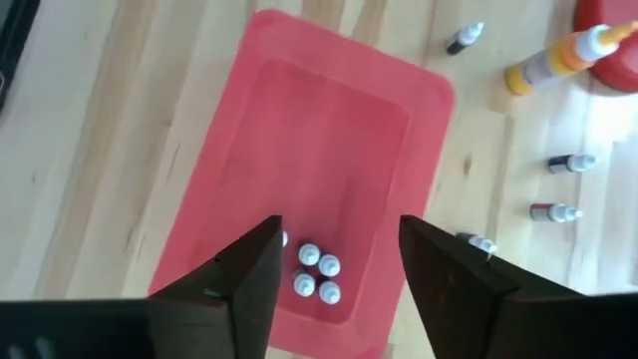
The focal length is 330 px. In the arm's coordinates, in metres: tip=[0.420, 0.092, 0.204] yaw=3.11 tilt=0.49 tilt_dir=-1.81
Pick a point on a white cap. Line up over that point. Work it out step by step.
White cap: at (329, 262)
Spot straight below the gripper: (305, 224)
Offset right in the picture ≈ 0.018 m
Offset up in the picture ≈ -0.031 m
Picture right, in the arm's axes = (cos(yaw), sin(yaw)) = (cos(3.11), sin(3.11)) = (-1.000, 0.032)
Picture up, in the arm's axes = (-sin(yaw), cos(yaw)) = (-0.032, -1.000)
Move = offset right × picture right + offset up × picture up = 0.018 × (-1.000, 0.032) + (-0.031) × (-0.032, -1.000) = (-0.017, 0.032) m
Goal = tip + move = (0.420, 0.092) + (-0.017, 0.032) = (0.403, 0.124) m
Distance to move = √((-0.017)² + 0.032²) = 0.036 m
Lined up to begin with (within 0.02 m)? 0.036 ≥ 0.02, so no
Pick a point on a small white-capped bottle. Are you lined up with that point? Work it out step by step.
Small white-capped bottle: at (309, 250)
Spot straight below the gripper: (305, 224)
Offset right in the picture ≈ 0.002 m
Offset up in the picture ≈ -0.022 m
Picture right, in the arm's axes = (cos(yaw), sin(yaw)) = (cos(3.11), sin(3.11)) = (-1.000, 0.032)
Picture up, in the arm's axes = (-sin(yaw), cos(yaw)) = (-0.032, -1.000)
Move = offset right × picture right + offset up × picture up = 0.002 × (-1.000, 0.032) + (-0.022) × (-0.032, -1.000) = (-0.001, 0.022) m
Goal = tip + move = (0.420, 0.092) + (-0.001, 0.022) = (0.419, 0.114) m
Distance to move = √((-0.001)² + 0.022²) = 0.022 m
Lined up (within 0.02 m)? 0.022 ≥ 0.02, so no
